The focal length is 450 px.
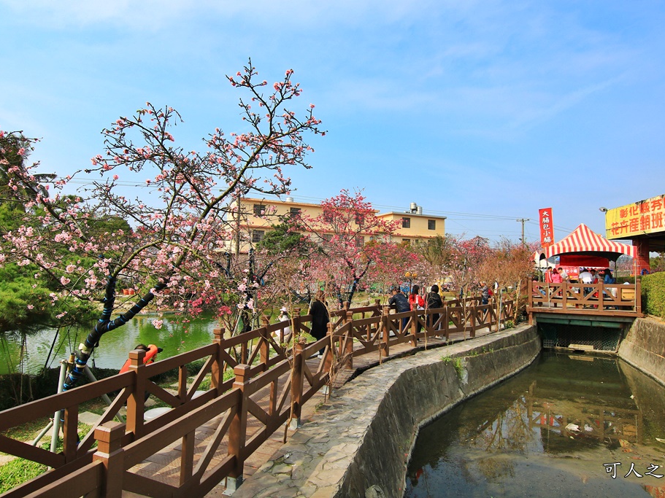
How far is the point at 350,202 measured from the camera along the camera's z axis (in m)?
17.4

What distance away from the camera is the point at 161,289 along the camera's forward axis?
6.41m

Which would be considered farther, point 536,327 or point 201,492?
point 536,327

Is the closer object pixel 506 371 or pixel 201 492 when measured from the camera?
pixel 201 492

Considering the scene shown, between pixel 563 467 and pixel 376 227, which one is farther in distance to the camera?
pixel 376 227

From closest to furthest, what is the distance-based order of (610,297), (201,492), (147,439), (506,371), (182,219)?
(147,439), (201,492), (182,219), (506,371), (610,297)

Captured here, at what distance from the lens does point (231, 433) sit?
4132 millimetres

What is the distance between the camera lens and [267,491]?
13.5 feet

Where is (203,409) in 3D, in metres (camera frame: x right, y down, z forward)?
(-1.02, 1.27, 3.57)

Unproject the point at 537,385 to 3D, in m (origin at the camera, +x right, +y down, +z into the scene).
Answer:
(6.03, 4.02, 13.15)

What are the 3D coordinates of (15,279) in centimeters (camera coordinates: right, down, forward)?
(-653, 63, 938)

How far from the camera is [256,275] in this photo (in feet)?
36.0

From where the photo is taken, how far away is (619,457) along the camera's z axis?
8.19 m

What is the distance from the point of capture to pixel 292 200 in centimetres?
4726

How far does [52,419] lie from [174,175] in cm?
357

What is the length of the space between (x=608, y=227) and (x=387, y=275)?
10569 mm

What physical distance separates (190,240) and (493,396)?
923 centimetres

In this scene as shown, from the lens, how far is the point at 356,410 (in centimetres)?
644

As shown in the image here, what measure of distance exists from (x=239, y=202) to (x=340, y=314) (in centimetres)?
319

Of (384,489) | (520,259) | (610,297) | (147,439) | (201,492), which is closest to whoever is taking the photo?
(147,439)

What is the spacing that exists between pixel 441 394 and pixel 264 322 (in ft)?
15.9

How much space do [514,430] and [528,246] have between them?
1305 inches

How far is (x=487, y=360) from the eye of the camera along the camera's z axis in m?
12.8
